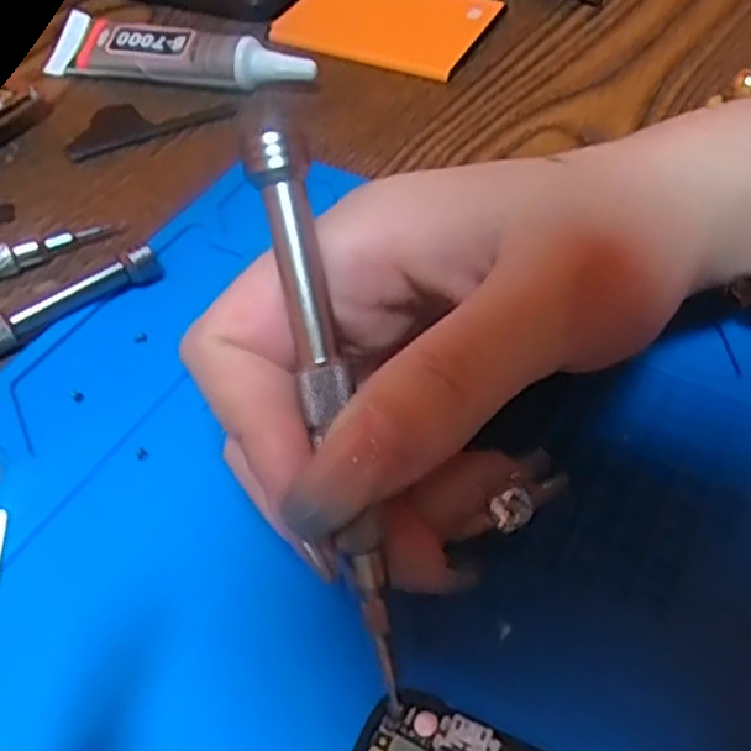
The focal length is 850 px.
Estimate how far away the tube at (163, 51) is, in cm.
31.5
